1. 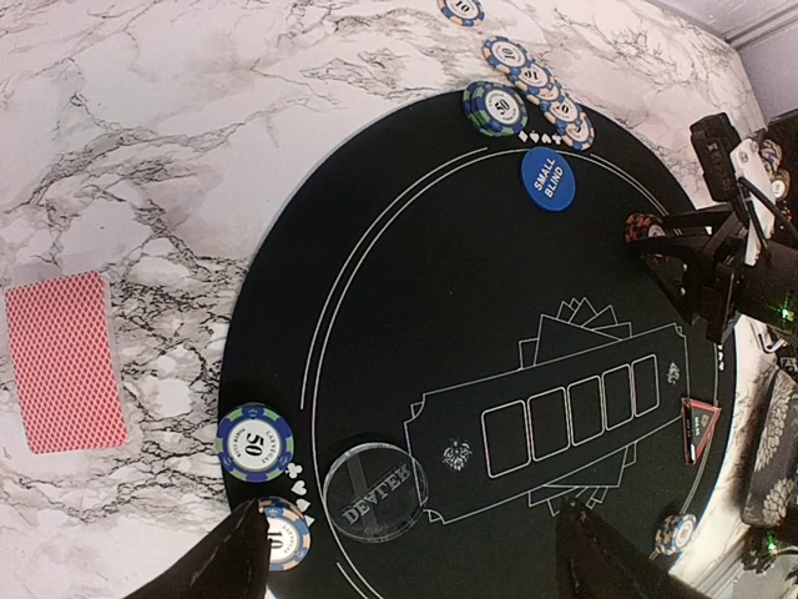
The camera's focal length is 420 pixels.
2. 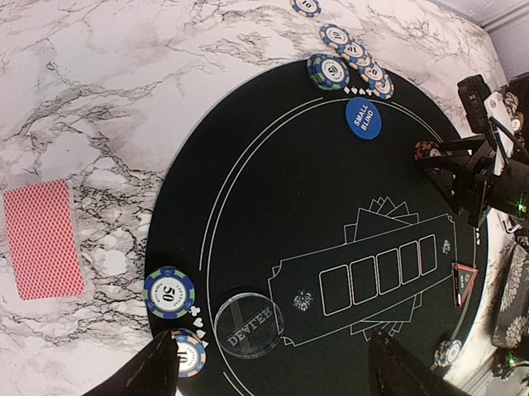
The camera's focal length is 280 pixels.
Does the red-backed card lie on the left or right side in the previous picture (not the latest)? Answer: Left
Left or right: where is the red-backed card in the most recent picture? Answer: Left
